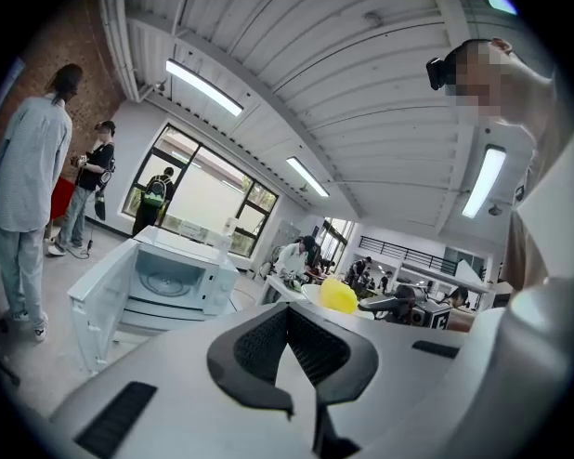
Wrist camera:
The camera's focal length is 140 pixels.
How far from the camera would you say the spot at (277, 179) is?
It's roughly 387cm from the lens.
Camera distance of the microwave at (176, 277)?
Depth: 62cm.
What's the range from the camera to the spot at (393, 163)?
About 168cm.
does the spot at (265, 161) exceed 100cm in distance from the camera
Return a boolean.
True
